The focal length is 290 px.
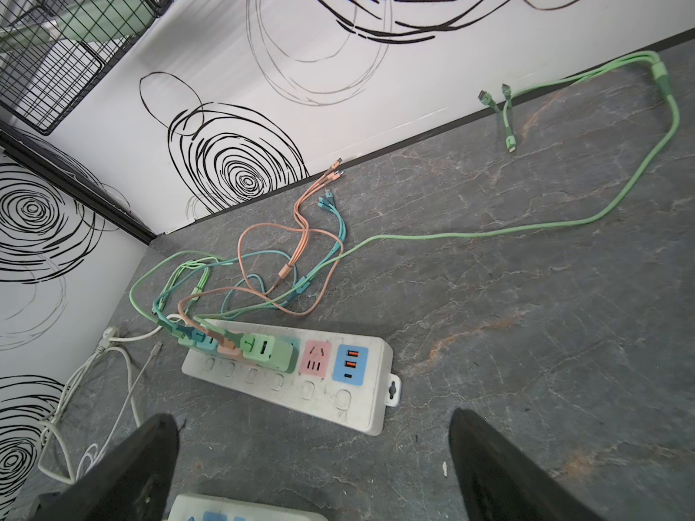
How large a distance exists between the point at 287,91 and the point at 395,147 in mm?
195

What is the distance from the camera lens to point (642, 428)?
212mm

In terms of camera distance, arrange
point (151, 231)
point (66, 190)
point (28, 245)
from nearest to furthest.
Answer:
point (28, 245), point (66, 190), point (151, 231)

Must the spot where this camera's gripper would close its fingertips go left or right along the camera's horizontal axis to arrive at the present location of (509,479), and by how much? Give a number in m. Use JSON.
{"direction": "right", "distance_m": 0.049}

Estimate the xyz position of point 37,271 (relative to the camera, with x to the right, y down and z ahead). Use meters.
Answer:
(-0.723, 0.024, 0.594)

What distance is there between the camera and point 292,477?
0.288 meters

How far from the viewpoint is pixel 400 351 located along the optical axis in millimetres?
304

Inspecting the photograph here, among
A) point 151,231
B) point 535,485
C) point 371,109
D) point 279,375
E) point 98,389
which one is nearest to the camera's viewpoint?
point 535,485

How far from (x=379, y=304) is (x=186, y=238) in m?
0.549

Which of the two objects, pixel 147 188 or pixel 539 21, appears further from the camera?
pixel 147 188

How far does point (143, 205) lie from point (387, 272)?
739mm

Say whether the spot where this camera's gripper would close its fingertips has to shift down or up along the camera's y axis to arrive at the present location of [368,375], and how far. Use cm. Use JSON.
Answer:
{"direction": "down", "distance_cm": 5.0}

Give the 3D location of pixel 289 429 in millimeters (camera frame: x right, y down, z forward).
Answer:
(-64, 173, 314)

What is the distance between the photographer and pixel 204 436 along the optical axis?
35.9 cm

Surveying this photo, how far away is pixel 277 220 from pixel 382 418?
1.183ft

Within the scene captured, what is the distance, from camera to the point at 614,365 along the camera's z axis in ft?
0.765

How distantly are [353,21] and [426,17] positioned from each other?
0.292 ft

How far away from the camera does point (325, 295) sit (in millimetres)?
386

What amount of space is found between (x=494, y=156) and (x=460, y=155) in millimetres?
39

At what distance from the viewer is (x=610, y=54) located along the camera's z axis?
1.259 ft

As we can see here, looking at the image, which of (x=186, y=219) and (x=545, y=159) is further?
(x=186, y=219)

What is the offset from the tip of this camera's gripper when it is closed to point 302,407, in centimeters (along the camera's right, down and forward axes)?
(-3.4, 8.7, 19.4)

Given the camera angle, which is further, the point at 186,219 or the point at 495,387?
the point at 186,219

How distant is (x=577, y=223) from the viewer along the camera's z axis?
290 mm

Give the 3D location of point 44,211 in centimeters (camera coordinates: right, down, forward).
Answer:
(-73.3, -11.1, 61.7)

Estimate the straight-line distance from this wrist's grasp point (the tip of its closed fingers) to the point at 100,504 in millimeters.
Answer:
55

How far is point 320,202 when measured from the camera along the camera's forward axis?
480mm
